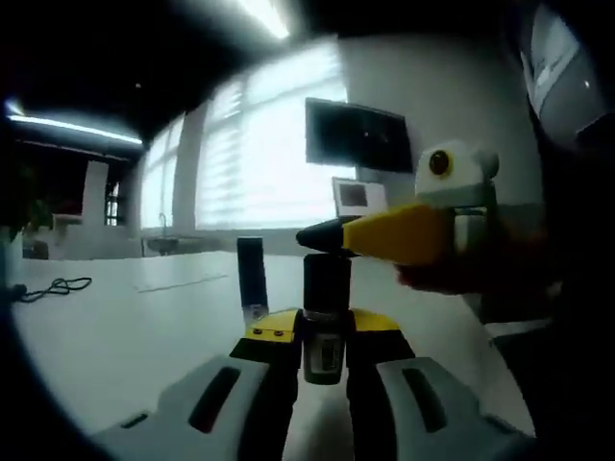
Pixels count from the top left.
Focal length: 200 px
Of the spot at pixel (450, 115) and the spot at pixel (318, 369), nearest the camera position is the spot at pixel (318, 369).
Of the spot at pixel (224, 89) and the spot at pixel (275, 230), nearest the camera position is the spot at pixel (275, 230).
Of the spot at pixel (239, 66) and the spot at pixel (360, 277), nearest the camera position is the spot at pixel (360, 277).
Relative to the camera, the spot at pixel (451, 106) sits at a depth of 96.4 centimetres.
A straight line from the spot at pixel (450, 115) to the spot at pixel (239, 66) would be 236.5 centimetres long.
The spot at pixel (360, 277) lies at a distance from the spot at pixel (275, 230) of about 113.3 centimetres.
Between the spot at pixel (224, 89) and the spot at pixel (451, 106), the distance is 239.4 centimetres.
